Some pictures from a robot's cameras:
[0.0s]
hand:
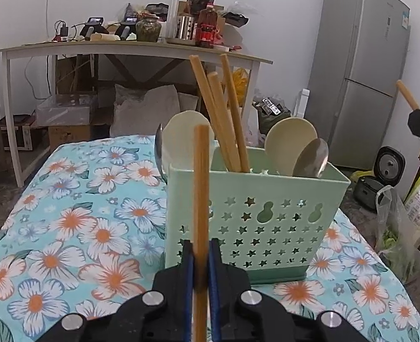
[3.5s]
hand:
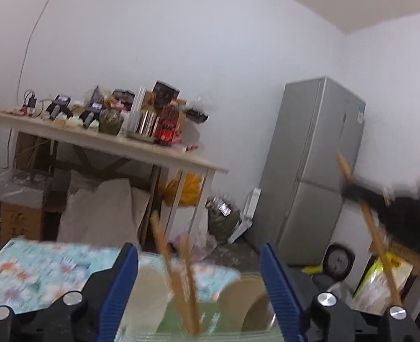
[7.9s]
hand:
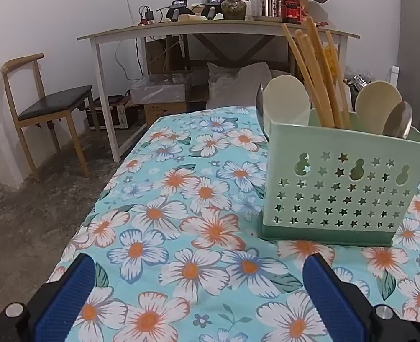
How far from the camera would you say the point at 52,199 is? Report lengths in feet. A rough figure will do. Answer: 4 ft
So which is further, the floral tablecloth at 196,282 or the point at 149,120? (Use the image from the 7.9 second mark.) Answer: The point at 149,120
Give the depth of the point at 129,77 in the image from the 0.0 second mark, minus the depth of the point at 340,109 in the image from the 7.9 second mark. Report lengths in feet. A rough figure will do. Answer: 5 ft
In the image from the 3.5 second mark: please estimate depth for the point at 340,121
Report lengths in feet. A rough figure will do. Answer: 6 ft
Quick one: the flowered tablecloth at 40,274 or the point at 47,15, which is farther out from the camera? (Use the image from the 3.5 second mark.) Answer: The point at 47,15
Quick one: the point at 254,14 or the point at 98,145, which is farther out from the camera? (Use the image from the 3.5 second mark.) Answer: The point at 254,14
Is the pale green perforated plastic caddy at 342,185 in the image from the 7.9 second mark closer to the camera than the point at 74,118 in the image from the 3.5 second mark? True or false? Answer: True
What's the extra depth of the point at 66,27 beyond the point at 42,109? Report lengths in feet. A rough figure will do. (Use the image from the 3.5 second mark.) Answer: 2 ft
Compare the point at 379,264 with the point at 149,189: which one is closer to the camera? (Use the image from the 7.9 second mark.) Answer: The point at 379,264
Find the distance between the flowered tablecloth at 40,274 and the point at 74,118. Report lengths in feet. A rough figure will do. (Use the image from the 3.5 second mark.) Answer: 4 ft
